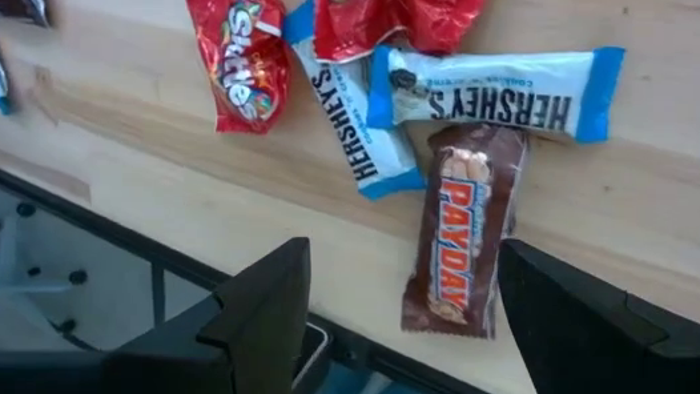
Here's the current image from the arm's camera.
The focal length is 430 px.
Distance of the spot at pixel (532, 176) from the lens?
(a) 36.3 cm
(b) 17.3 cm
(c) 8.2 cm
b
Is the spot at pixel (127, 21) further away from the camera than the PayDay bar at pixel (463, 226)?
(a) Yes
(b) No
a
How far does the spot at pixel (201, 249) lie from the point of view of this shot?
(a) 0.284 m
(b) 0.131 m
a
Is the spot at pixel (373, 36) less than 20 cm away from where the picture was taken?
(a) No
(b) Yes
b
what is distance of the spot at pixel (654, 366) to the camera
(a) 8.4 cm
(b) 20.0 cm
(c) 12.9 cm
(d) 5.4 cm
d
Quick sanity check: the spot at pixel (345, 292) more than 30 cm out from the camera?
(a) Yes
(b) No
b
